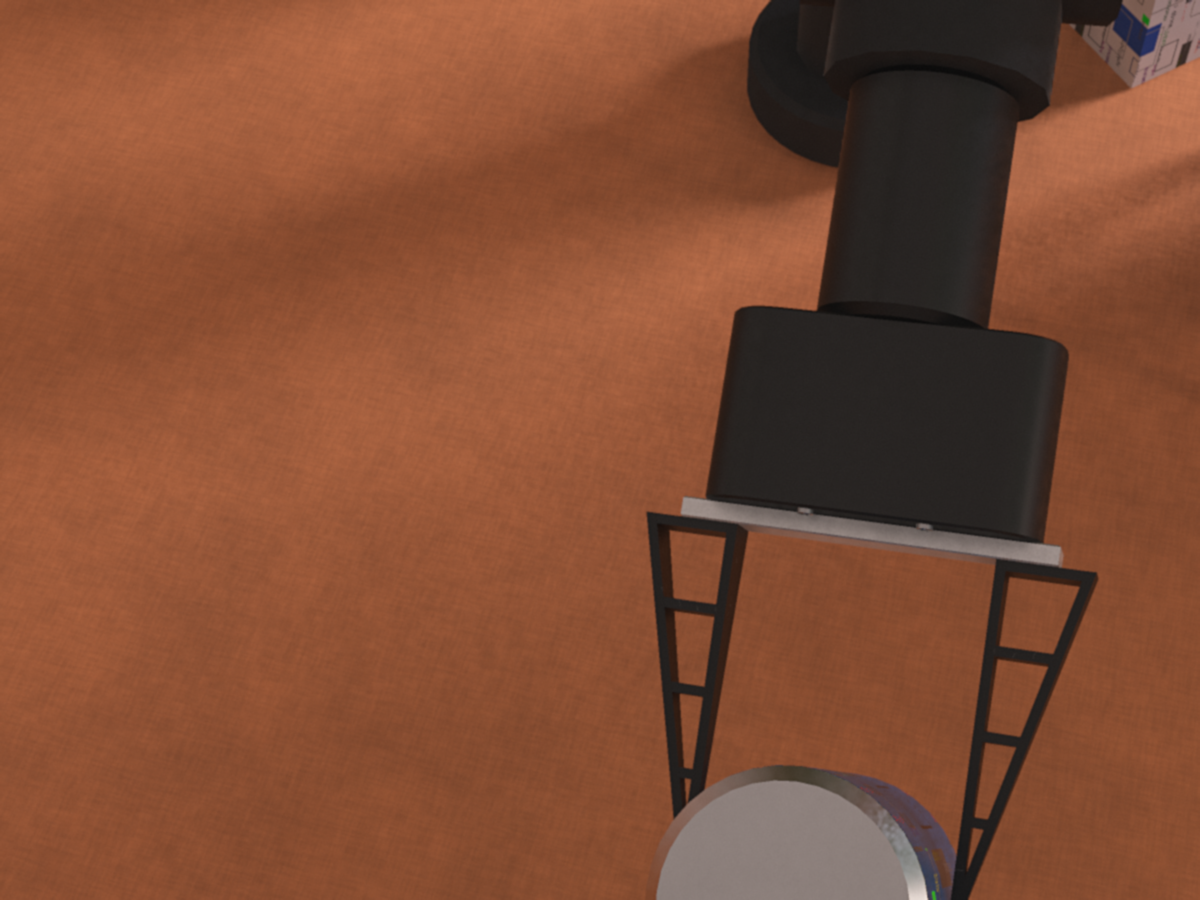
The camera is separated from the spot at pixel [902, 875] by 0.518 meters.
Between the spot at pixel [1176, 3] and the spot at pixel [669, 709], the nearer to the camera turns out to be the spot at pixel [669, 709].
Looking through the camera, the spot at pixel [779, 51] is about 1.032 meters away.
